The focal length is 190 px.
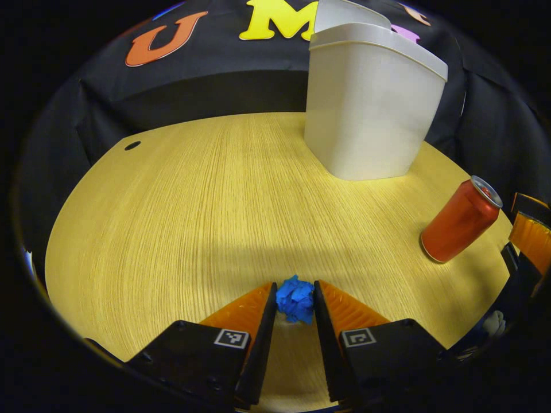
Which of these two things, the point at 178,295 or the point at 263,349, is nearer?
the point at 263,349

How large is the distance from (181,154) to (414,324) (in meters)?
0.434

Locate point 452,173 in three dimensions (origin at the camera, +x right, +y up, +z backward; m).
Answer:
(0.463, 0.107, -0.308)

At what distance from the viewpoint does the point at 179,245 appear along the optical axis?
0.577 ft

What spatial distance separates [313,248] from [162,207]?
0.203 meters

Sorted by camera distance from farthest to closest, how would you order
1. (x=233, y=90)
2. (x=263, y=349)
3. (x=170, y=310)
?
(x=233, y=90)
(x=170, y=310)
(x=263, y=349)

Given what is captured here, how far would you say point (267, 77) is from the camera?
1.416 ft

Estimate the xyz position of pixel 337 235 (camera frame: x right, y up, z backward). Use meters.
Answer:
(0.065, -0.035, -0.185)

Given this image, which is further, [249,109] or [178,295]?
[249,109]

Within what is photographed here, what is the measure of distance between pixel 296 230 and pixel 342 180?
0.402 feet

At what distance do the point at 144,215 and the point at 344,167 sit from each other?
11.37 inches

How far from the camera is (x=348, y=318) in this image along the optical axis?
8.2 centimetres

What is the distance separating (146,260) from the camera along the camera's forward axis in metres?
0.158

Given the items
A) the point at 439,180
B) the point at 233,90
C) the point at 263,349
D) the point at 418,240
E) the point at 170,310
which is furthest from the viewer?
the point at 233,90

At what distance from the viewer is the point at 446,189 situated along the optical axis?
0.251 metres

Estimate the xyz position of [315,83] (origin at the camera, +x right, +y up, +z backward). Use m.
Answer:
(0.054, 0.213, -0.214)

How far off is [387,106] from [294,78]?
433mm

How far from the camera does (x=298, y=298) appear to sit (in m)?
0.122

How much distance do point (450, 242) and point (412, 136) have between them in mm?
178

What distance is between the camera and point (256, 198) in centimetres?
23.0

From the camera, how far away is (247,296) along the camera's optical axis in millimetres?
120

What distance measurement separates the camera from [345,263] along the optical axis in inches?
6.31

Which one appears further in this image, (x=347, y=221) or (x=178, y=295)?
(x=347, y=221)
